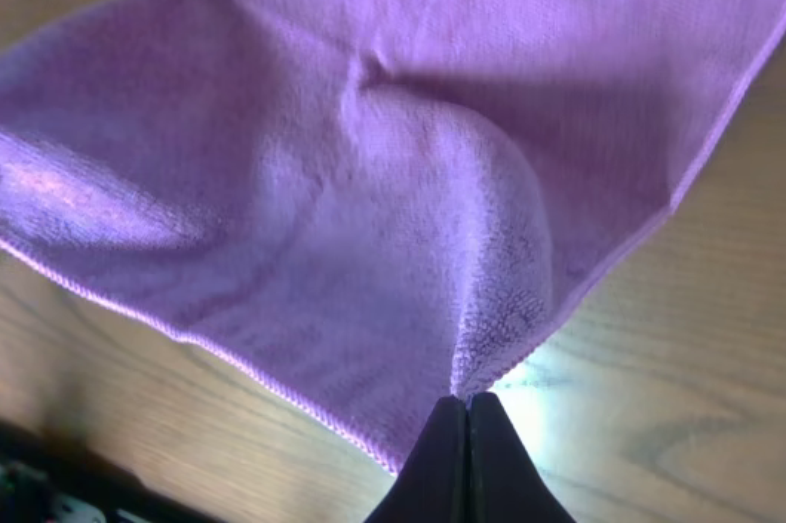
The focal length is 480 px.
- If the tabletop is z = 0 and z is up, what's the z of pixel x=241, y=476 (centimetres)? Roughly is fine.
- Its height is 0 centimetres.
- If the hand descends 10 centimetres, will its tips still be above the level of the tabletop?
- Yes.
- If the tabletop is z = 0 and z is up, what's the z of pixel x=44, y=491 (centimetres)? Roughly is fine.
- It's 3 centimetres up.
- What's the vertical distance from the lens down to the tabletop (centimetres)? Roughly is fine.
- It's 24 centimetres up.
